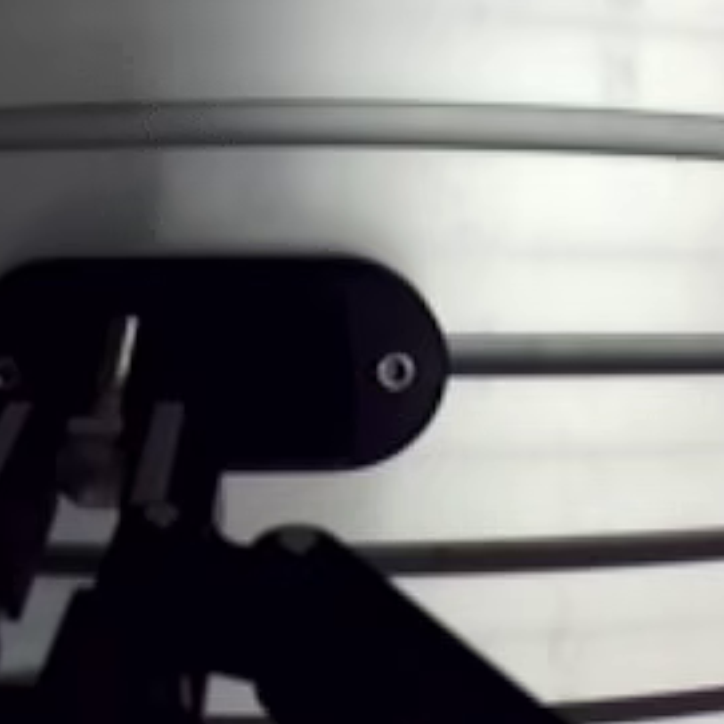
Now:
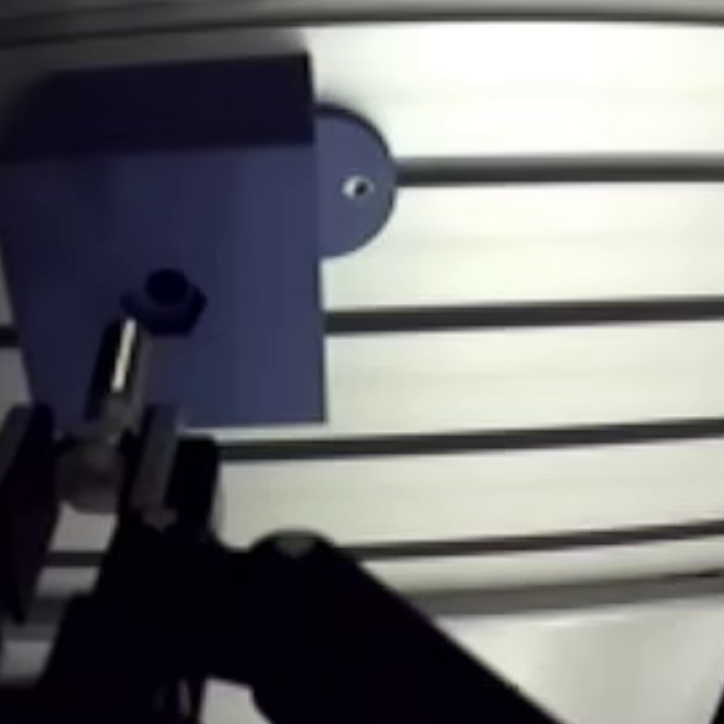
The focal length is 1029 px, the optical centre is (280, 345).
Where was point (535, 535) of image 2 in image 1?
out of view
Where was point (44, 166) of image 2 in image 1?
out of view
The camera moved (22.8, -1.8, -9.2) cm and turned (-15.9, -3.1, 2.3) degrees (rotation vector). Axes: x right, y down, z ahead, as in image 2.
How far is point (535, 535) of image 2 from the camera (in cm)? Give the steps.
In image 1: out of view, so can't triangulate
Depth ≈ 37.0 cm
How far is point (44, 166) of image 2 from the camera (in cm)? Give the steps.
In image 1: out of view, so can't triangulate
Depth ≈ 22.1 cm
